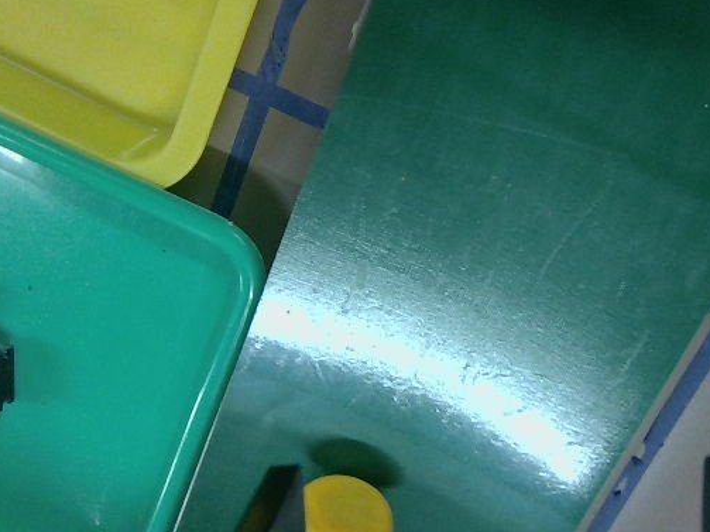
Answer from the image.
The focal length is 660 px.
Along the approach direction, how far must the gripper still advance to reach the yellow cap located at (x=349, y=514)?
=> 0.079 meters.
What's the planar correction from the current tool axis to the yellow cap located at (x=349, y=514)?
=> 0.050 meters left and 0.055 meters down.
